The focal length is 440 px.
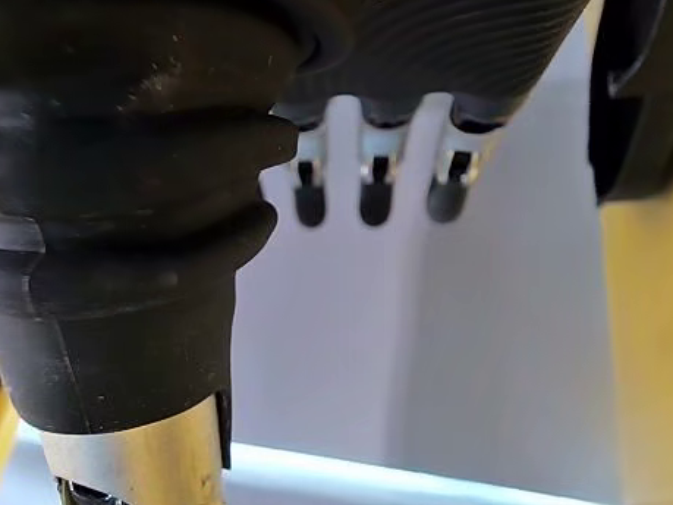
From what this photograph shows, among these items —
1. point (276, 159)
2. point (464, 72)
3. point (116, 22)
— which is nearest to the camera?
point (116, 22)

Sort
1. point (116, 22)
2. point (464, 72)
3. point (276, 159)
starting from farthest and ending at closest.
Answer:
point (464, 72) > point (276, 159) > point (116, 22)

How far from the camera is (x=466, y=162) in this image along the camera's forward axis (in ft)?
0.532

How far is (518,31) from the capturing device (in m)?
0.094

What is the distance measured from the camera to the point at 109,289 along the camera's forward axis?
55 mm

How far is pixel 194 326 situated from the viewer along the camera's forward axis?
6.6 centimetres

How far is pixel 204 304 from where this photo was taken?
0.214ft

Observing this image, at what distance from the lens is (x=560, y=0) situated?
88 millimetres

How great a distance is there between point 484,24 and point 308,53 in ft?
0.130

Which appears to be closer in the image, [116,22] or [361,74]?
[116,22]

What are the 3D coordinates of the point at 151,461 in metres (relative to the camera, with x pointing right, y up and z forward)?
(-0.030, -0.034, 0.070)

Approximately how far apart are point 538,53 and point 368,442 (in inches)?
28.65

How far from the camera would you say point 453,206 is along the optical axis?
18.4 centimetres

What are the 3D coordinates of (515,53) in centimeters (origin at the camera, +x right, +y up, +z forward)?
(3.7, 4.2, 10.0)

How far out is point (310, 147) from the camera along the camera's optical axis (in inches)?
6.45

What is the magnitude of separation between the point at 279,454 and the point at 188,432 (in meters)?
0.769

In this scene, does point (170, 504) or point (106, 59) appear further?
point (170, 504)

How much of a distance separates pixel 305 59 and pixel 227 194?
2.9 cm

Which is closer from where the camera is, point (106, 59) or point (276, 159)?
point (106, 59)

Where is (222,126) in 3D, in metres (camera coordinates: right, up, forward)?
(-0.015, 0.016, 0.059)

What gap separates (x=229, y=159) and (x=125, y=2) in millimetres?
20

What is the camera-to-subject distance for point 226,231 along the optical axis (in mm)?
63

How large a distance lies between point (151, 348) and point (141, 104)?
34 mm
